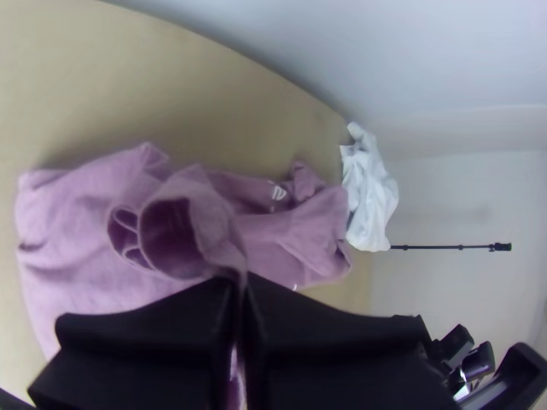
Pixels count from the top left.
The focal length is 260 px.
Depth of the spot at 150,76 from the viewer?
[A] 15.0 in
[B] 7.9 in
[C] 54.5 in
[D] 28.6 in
B
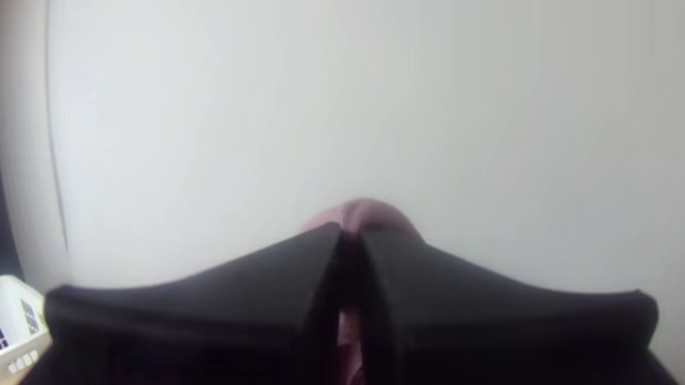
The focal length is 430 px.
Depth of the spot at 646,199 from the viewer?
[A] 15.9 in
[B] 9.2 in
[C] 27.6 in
A
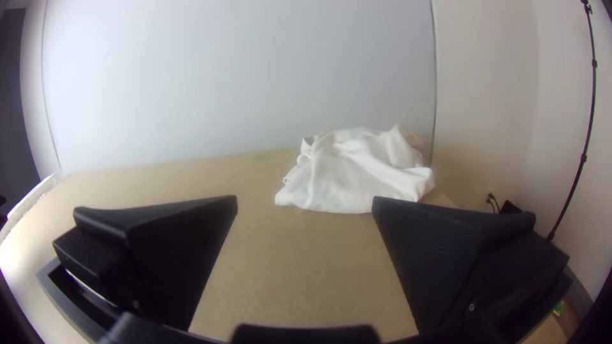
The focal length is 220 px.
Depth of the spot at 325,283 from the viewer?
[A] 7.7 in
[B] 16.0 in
A
